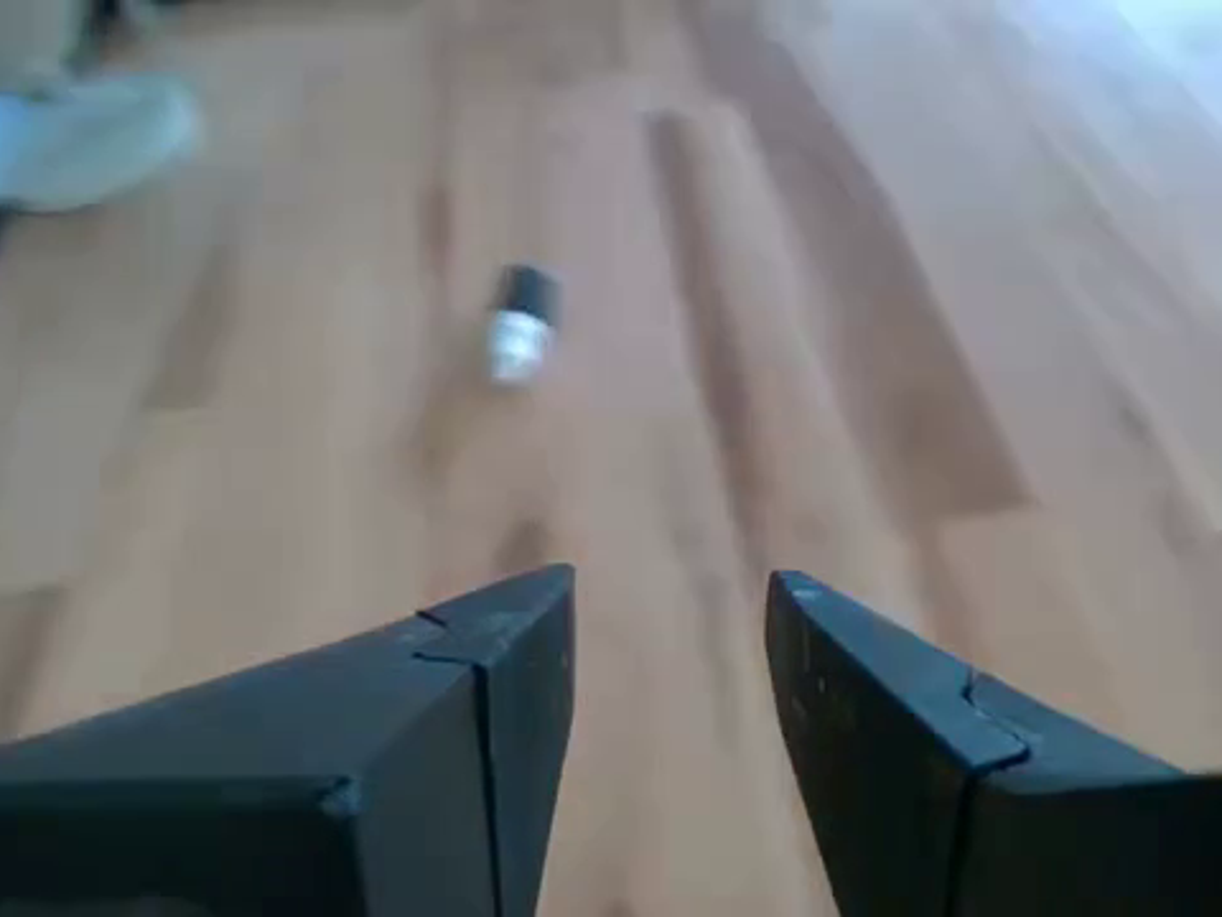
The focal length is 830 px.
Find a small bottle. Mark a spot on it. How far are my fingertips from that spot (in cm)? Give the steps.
Where the fingertips would meet: pixel (686, 600), depth ≈ 10.9 cm
Small bottle: pixel (523, 319), depth ≈ 29.5 cm
Ahead = object depth − fingertip depth = 29.5 − 10.9 = 18.6 cm
Right of the fingertips ≈ -4.0 cm
Down from the fingertips ≈ -6.8 cm
Distance = √(ahead² + right² + down²) = √(18.6² + (-4.0)² + (-6.8)²) = 20.2 cm
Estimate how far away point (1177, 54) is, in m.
0.355
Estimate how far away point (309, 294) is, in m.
0.344
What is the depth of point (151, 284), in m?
0.362
